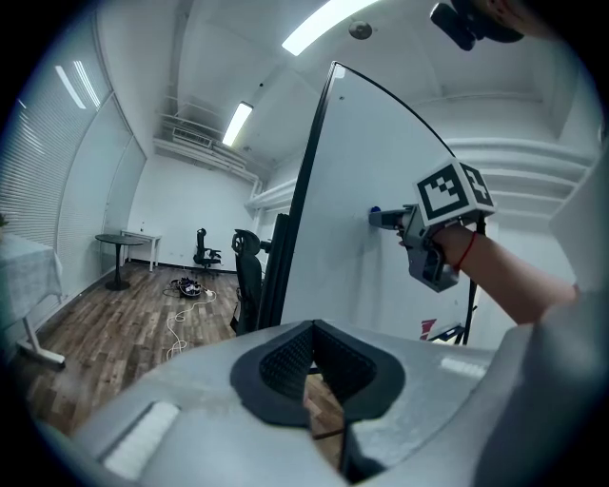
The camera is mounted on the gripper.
camera to pixel (192, 274) longer than camera to pixel (390, 278)? Write 1 for yes and 0 for no. Answer: 1
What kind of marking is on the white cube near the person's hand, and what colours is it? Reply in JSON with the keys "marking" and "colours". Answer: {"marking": "blocky square fiducial-style pattern", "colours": ["black", "white"]}
What is the distance between the camera and the board at (352, 248) in m? No need to be exact. Answer: Roughly 0.3 meters.
I need the actual distance from the board at (352, 248) to pixel (217, 221), not the on-screen one. Give it in m. No need to be exact. Answer: They're about 4.0 meters apart.
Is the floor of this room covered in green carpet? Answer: No, the floor has a brown wood-plank look.
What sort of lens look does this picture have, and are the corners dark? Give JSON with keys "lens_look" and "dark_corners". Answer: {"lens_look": "wide-angle fisheye", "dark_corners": true}
